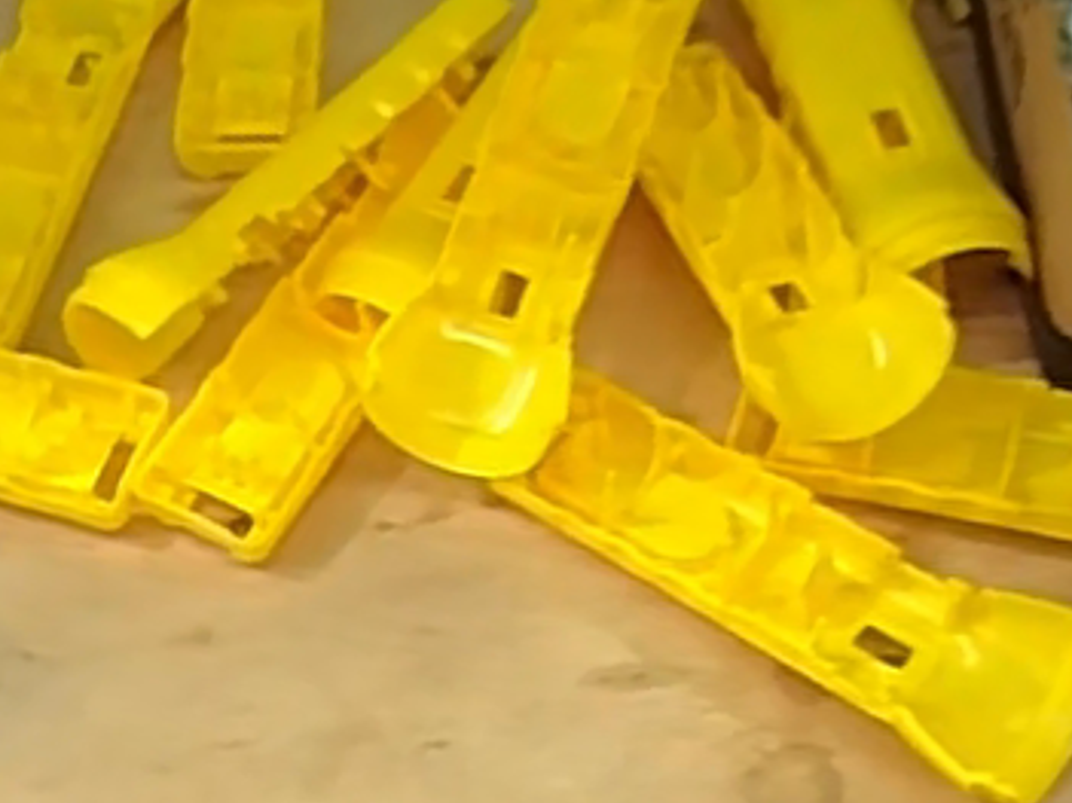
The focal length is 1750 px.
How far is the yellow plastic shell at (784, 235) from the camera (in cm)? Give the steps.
Edge pixels: (655, 116), (916, 409)
Physical size: about 10.5 cm
Size in the image = sqrt((916 - 655)^2 + (409 - 116)^2) = 392 px
Depth = focal length * physical size / size in the image = 1750 * 10.5 / 392 = 46.9 cm
